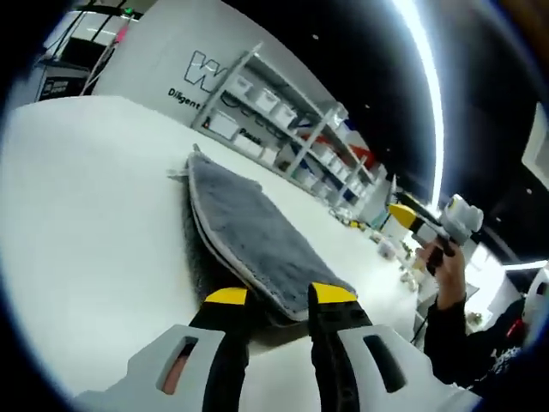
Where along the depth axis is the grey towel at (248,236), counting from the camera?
0.172 m
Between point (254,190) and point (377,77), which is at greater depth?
point (377,77)
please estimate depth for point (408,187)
4.847 m
